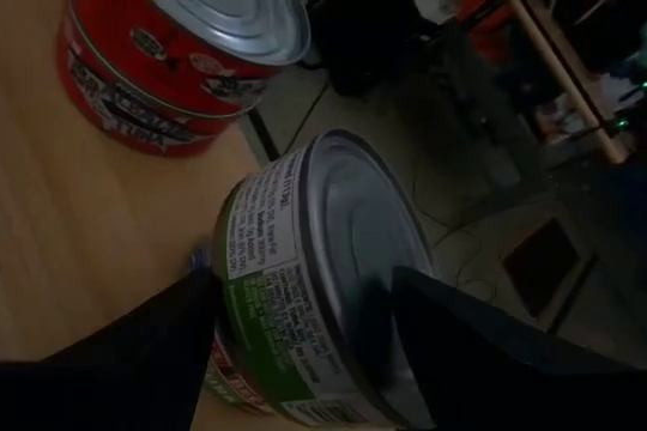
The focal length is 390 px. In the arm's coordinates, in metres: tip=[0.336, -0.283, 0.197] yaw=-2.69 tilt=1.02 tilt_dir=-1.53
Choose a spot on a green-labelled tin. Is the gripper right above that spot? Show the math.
Green-labelled tin: pixel (331, 281)
Going straight down, the gripper lands at: (305, 283)
Error right in the image ~ -0.009 m (measured in the arm's xy plane; from this camera angle, the point appears right of the landing spot)
Error up in the image ~ -0.008 m
Image right, in the arm's axes = (cos(yaw), sin(yaw)) = (cos(-2.69), sin(-2.69)) = (-0.900, -0.436)
Image up, in the arm's axes = (-sin(yaw), cos(yaw)) = (0.436, -0.900)
Move = error right * image right + error up * image up = -0.009 * (-0.900, -0.436) + (-0.008) * (0.436, -0.900) = (0.005, 0.011) m
Target = tip + move = (0.336, -0.283) + (0.005, 0.011) = (0.341, -0.272) m
Distance to move = sqrt(0.005**2 + 0.011**2) = 0.012 m
Lined up (within 0.02 m)? 0.012 < 0.02, so yes
